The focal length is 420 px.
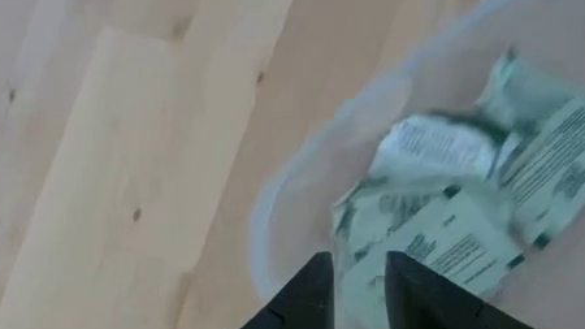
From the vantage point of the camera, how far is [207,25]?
206mm

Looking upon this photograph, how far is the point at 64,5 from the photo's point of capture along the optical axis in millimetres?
233

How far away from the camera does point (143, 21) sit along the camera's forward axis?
8.55 inches

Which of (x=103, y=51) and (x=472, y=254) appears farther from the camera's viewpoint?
(x=103, y=51)

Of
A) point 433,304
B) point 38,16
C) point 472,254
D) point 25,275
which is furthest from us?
point 38,16

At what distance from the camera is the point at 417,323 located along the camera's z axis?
76 millimetres

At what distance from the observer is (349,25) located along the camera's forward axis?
18.6 cm

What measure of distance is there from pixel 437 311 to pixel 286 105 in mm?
131

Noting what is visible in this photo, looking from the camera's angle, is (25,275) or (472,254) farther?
(25,275)

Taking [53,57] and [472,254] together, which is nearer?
[472,254]

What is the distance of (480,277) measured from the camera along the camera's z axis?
148 millimetres

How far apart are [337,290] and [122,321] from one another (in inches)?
3.99

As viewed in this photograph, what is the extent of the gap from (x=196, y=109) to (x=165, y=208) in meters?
0.05

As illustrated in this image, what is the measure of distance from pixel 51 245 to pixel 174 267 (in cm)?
6.8

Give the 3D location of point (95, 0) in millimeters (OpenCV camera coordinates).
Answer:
(-101, -84, 228)

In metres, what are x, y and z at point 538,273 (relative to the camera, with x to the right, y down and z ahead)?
(0.091, 0.040, 0.147)

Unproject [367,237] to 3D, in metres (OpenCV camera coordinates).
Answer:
(0.029, 0.028, 0.160)

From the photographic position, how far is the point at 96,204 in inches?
8.09

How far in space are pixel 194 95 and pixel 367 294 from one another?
119 millimetres

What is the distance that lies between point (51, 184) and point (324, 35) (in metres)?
0.15

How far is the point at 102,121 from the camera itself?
0.700 ft

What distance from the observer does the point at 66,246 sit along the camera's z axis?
206 mm

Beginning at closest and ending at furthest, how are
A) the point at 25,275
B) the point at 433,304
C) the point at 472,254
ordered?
the point at 433,304 < the point at 472,254 < the point at 25,275
